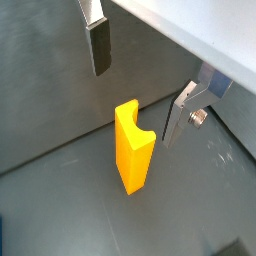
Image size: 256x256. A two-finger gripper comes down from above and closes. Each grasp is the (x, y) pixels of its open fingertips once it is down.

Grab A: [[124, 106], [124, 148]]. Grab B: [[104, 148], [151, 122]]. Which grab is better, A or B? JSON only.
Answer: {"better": "B", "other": "finger_hits_object"}

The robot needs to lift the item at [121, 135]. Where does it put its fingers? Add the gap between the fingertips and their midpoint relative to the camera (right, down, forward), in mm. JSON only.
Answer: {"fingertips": [[106, 162], [152, 125]], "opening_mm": 72, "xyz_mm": [7, 14, 197]}

